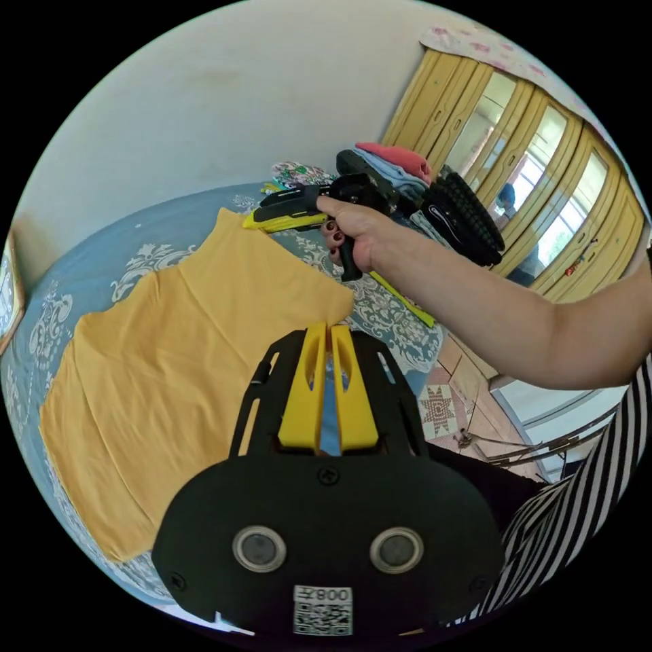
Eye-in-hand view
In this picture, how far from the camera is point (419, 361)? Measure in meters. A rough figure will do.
Around 0.40 m
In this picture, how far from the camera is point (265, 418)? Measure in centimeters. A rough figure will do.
Around 7 cm
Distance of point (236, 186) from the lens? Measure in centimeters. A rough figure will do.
Around 63 cm
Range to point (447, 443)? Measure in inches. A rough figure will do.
Around 36 in
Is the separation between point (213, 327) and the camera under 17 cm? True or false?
False
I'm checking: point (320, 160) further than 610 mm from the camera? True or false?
True
